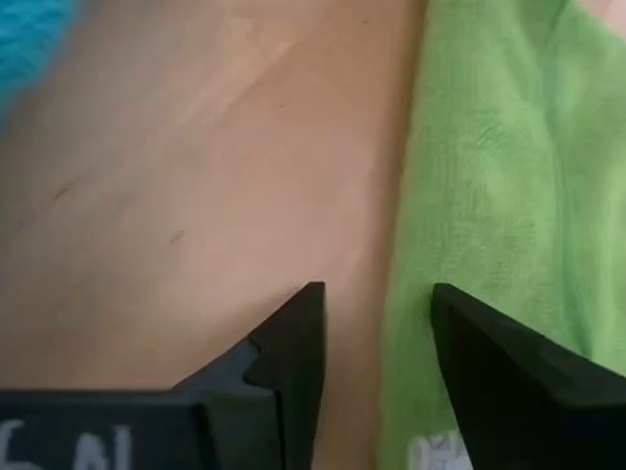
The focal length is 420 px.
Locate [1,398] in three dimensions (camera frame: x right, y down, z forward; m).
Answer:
(-0.027, 0.014, 0.037)

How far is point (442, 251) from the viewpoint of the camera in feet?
0.383

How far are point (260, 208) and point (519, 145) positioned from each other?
0.301 feet

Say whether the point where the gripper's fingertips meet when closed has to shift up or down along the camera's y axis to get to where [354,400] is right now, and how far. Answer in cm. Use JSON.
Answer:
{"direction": "down", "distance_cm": 2.1}

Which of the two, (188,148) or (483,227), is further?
(483,227)

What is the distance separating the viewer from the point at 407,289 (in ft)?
0.366

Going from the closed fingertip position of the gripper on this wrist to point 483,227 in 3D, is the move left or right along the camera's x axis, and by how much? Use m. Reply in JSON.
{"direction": "right", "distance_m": 0.035}

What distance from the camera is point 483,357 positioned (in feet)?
0.238

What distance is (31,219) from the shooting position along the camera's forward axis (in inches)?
3.24

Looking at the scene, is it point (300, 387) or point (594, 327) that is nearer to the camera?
point (300, 387)

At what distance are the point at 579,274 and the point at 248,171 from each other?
11.3 cm

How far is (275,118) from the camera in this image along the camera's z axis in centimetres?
10.9

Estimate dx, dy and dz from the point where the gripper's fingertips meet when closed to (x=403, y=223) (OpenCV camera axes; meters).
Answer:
(0.010, -0.022, 0.009)

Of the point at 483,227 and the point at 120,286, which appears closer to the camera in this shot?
the point at 120,286

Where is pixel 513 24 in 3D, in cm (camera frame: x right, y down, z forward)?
(7.5, -7.9, 15.3)

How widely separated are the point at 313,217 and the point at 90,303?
53 millimetres

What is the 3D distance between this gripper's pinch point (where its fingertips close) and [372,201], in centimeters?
2.9

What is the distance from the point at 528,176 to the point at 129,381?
0.128m

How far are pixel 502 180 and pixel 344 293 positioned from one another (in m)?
0.065

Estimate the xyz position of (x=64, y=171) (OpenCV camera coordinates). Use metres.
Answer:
(-0.050, -0.013, 0.086)

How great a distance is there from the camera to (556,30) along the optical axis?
0.165m

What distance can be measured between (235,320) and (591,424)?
69 millimetres

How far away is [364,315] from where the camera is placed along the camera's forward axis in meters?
0.108

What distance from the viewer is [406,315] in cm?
11.0

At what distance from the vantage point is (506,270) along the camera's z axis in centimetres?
12.3

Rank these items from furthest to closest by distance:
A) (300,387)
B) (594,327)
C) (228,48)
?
(594,327)
(228,48)
(300,387)

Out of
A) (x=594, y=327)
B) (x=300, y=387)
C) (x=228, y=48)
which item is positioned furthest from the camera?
(x=594, y=327)
